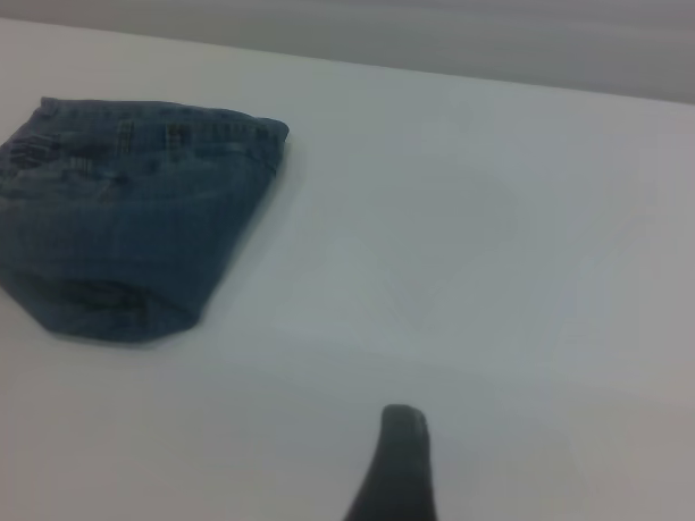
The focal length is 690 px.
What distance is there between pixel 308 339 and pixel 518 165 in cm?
27.0

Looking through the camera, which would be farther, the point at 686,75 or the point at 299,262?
the point at 686,75

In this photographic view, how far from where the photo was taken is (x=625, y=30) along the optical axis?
2.493 feet

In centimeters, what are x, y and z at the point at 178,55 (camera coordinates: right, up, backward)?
(-18.5, 22.6, -76.4)

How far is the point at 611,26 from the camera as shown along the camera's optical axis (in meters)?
0.761

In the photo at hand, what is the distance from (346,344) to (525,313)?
13.4cm

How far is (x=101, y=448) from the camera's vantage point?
0.429m

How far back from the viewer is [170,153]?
572 mm

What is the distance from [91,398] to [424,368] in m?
0.220

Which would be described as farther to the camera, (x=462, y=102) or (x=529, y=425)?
(x=462, y=102)

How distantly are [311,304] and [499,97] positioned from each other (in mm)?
323

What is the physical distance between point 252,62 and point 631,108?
38.9 centimetres

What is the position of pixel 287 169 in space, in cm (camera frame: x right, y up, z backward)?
(-5.3, 8.0, -61.1)

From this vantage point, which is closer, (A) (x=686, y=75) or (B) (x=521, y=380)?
(B) (x=521, y=380)

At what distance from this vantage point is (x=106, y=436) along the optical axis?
1.423 feet

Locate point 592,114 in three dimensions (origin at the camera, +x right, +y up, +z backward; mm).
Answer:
(235, 141, -673)

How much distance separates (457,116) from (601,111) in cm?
13.9

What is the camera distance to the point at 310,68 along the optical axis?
2.415 feet

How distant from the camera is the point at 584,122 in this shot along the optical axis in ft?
2.181

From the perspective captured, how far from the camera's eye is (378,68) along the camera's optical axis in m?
0.736

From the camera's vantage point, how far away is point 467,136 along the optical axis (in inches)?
25.67
